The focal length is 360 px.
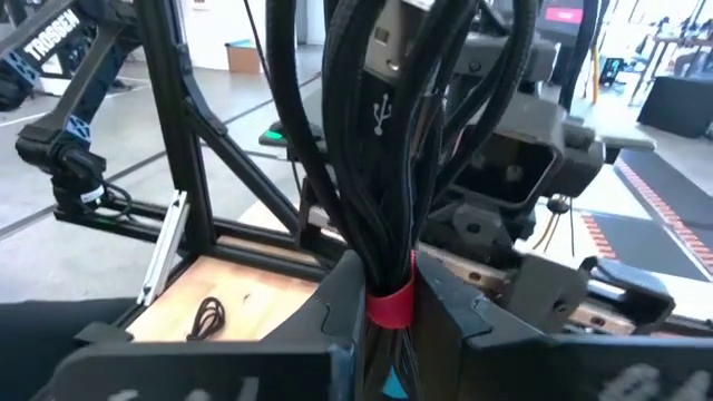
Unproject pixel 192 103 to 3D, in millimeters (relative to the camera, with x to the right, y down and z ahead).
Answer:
(-191, -117, 419)

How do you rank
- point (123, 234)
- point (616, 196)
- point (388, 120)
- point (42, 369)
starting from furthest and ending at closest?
point (616, 196)
point (123, 234)
point (42, 369)
point (388, 120)

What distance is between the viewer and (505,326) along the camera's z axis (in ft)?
0.205

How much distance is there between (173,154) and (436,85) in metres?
0.447

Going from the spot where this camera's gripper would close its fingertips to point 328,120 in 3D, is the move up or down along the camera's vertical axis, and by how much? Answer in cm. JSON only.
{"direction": "up", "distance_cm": 3.6}

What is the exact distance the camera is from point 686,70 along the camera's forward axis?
3.553 m

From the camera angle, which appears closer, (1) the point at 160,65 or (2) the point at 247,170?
(1) the point at 160,65

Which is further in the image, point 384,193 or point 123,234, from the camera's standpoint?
point 123,234

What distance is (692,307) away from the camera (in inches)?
19.38

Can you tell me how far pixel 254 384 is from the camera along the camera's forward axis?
0.036m

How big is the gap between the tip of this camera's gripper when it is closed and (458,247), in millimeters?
93

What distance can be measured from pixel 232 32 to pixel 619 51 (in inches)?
169.45

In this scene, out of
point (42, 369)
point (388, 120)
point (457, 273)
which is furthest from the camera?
point (42, 369)

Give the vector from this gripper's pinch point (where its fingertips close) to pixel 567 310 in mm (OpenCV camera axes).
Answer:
(87, 31, 56)

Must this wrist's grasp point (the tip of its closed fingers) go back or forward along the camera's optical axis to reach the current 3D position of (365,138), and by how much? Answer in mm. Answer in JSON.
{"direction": "back", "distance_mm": 25}

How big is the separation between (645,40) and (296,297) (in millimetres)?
4757

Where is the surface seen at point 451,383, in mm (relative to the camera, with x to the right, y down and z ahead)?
(19, 35, 70)

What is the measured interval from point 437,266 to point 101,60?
0.642 m

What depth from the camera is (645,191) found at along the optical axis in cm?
266.2

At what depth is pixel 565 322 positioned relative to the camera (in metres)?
0.168

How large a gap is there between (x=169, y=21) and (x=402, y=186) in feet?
1.340

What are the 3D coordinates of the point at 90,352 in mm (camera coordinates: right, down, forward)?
(-25, 14, 34)

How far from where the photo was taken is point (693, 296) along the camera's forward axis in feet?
1.689

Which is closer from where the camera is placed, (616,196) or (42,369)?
(42,369)

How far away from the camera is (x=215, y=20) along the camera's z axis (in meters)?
4.118

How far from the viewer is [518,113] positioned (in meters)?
0.170

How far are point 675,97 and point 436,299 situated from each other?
479.8cm
